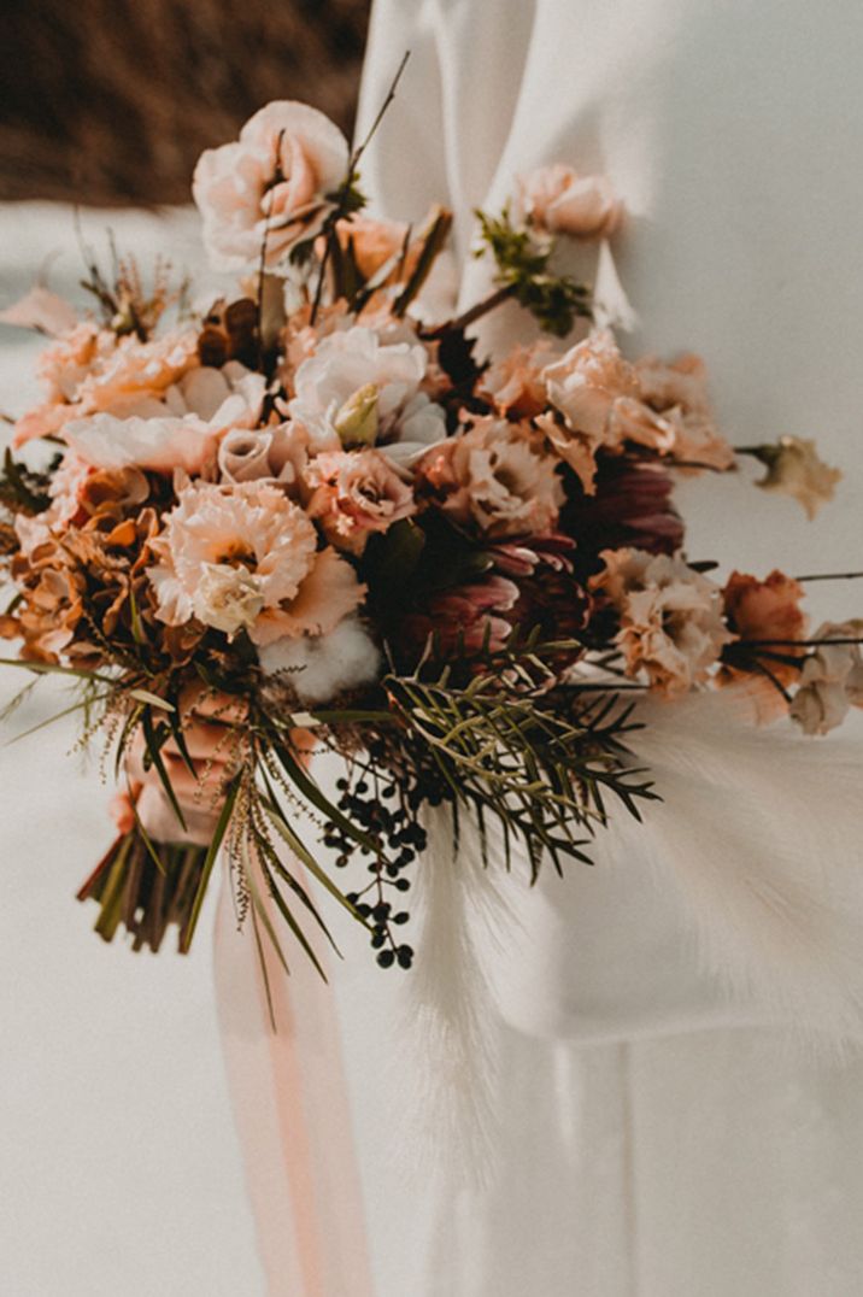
Let me know the depth of the white rose near 269,185. Report lengths in millimeters. Roughly is fine.
Answer: 877 millimeters
What's the minimum gripper opening that fits around the cream carnation near 244,563 (millimeters)? Roughly is fine.
Answer: 79 millimeters
What is the real-world size of the white rose near 269,185 at its longest (millimeters)? Roughly is fine.
Answer: 82 millimeters
I need the width of the green foliage near 527,749. Report lengths in millimeters. Roughly is fine.
Answer: 74 millimeters
Length of the straight line joining the white rose near 269,185 and the green foliage near 527,749 (millimeters)? Roughly is fine.
Answer: 310 millimeters
What does the white rose near 269,185 measure across (millimeters)? Roughly is fine.
Answer: 57 millimeters
